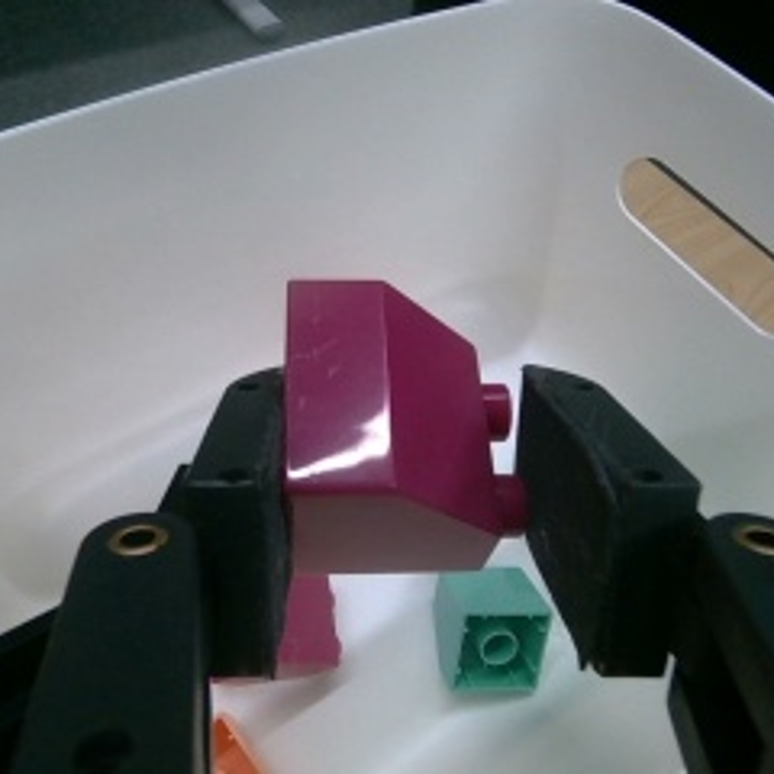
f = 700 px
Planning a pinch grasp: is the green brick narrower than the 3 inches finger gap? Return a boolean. True
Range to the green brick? 9 inches
